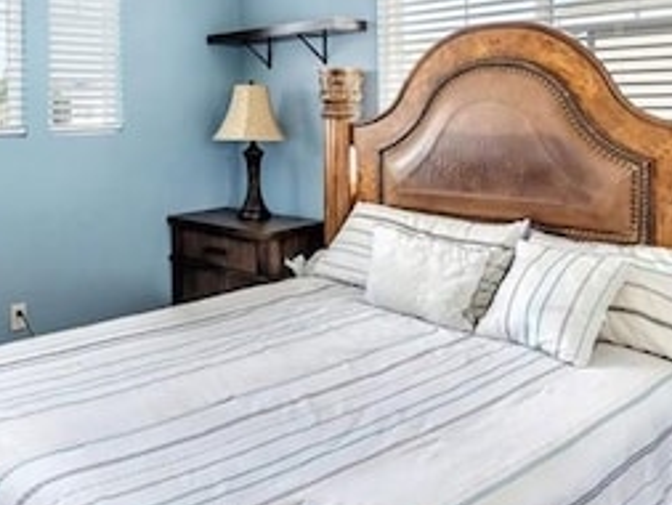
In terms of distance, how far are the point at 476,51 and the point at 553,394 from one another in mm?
1641

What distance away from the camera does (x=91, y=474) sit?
162 centimetres

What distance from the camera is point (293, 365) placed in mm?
2370

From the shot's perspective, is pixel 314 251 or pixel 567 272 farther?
pixel 314 251

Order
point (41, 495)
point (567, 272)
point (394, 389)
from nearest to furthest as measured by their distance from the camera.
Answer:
point (41, 495) → point (394, 389) → point (567, 272)

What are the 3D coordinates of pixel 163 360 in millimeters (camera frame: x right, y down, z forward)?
(-532, 325, 2370)

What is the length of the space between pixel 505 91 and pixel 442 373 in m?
1.38

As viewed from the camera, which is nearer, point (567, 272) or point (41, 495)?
point (41, 495)

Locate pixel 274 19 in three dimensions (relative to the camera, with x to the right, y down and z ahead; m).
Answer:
(-0.36, -1.33, 4.42)

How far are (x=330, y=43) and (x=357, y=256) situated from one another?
1.32 meters

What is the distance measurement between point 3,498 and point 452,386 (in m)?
1.22

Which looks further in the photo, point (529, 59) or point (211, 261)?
point (211, 261)

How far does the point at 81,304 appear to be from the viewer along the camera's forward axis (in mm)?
4037

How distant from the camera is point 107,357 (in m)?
2.37

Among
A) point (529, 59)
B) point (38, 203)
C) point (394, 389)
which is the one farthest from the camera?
point (38, 203)

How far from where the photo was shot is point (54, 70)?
3.82 m

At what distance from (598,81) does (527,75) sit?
11.4 inches

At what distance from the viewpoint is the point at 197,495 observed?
61.7 inches

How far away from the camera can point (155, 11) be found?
4215mm

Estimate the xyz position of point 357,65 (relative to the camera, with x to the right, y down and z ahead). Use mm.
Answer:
(98, -965, 4008)

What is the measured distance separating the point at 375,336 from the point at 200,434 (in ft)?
3.20

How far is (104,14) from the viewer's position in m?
4.00

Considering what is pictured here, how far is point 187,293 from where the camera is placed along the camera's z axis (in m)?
4.33
